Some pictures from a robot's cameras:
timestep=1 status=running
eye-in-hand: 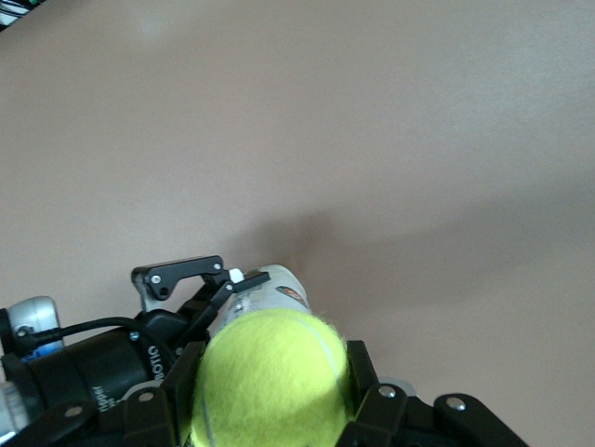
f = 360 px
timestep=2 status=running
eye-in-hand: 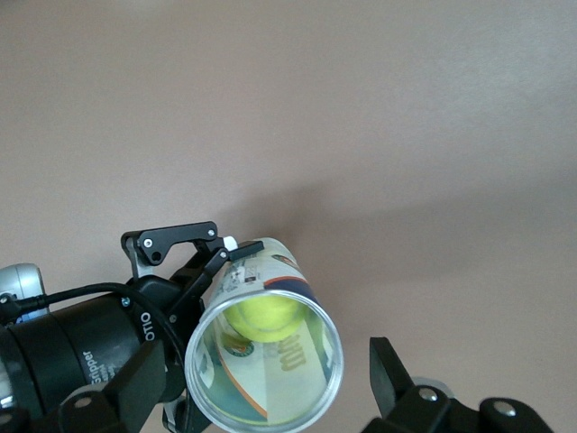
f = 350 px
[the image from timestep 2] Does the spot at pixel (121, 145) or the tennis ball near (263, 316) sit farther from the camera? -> spot at pixel (121, 145)
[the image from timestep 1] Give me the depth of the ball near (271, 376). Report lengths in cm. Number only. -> 12.0
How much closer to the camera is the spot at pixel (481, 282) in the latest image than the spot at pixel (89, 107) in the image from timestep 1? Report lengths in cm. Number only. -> 8.7
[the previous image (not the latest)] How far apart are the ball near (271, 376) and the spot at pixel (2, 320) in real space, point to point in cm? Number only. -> 22.2
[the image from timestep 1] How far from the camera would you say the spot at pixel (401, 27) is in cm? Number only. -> 34.3
